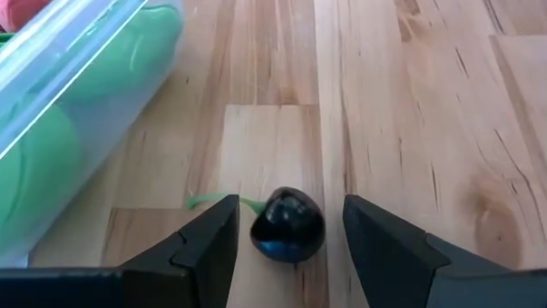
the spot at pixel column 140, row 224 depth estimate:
11.6cm
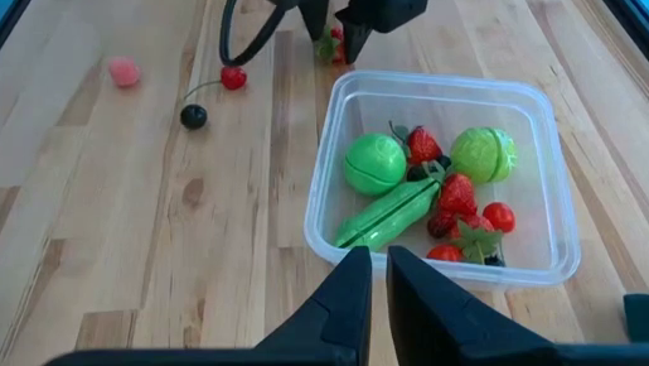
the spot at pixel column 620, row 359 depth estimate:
3.3cm
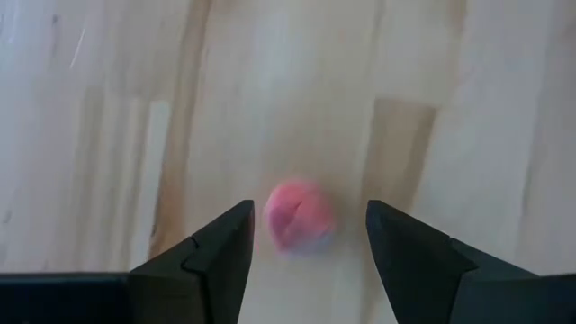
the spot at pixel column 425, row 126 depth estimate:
14.2cm
